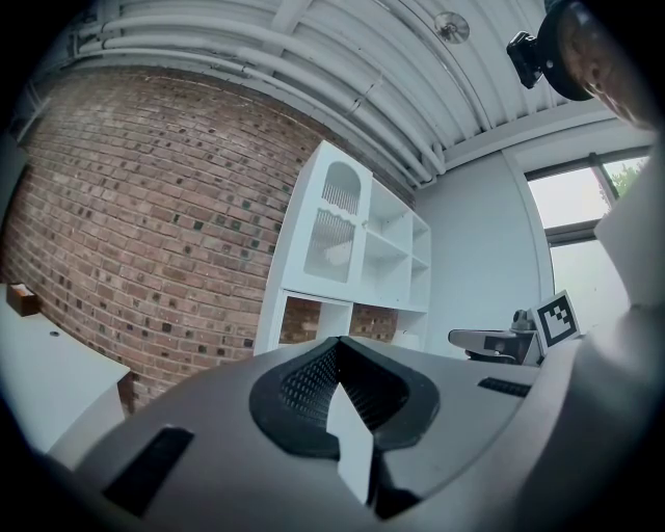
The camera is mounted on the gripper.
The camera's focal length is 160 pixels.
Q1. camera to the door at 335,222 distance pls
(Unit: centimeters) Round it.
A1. 58

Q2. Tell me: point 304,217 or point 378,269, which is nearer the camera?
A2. point 304,217

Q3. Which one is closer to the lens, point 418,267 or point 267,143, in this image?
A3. point 267,143

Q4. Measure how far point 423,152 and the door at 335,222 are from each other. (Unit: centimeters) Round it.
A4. 117

